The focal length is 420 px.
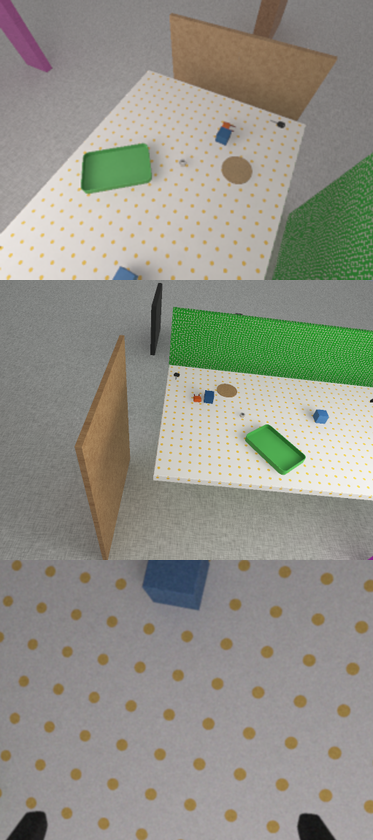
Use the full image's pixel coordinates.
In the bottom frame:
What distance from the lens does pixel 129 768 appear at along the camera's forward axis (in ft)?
1.111

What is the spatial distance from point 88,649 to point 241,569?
0.143 meters

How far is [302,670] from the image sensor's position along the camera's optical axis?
324mm

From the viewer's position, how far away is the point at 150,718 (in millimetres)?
339

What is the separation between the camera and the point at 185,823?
329 mm

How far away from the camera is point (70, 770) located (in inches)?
13.62

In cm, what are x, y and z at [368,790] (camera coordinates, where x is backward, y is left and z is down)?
(-31.1, -13.5, 6.7)

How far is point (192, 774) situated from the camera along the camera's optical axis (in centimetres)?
33.1

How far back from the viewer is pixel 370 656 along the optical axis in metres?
0.317

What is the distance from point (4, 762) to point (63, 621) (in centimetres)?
13.1

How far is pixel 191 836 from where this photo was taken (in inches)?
12.91

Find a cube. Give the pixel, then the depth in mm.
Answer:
(177, 573), 303 mm

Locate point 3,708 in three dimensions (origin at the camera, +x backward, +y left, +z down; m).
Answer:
(-0.358, 0.159, 0.008)
